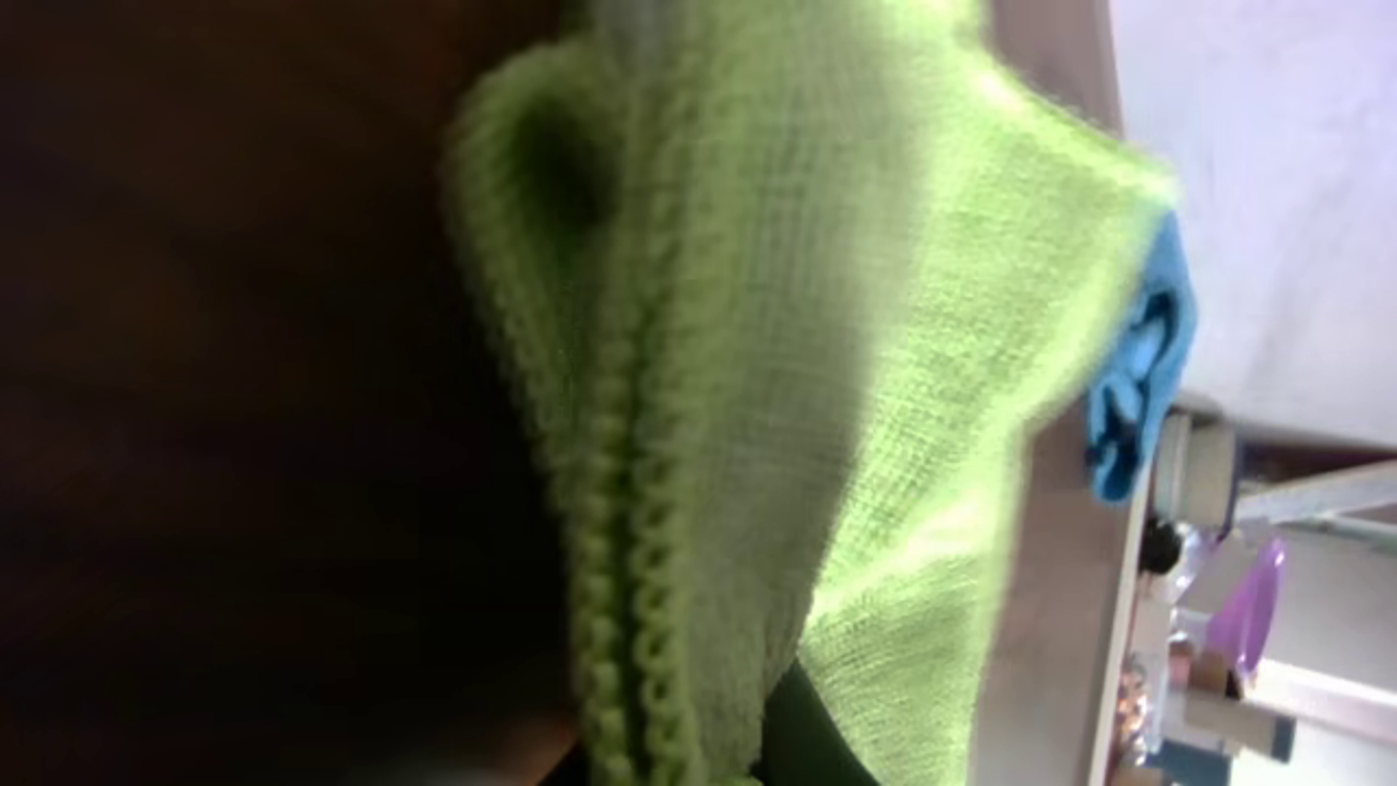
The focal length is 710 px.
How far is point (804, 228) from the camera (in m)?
0.08
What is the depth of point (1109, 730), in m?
1.01
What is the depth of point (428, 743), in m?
0.08
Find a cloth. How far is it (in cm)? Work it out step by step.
Position in the image: (1131, 391)
Endpoints: (1094, 492), (1185, 253)
Size in pixels = √((1185 − 1094)² + (492 − 253)²) = 256 px
Real size ≈ 17.9 cm
Distance from the camera = focal length × real size ÷ size in pixels = 710 × 17.9 ÷ 256 = 49.6 cm
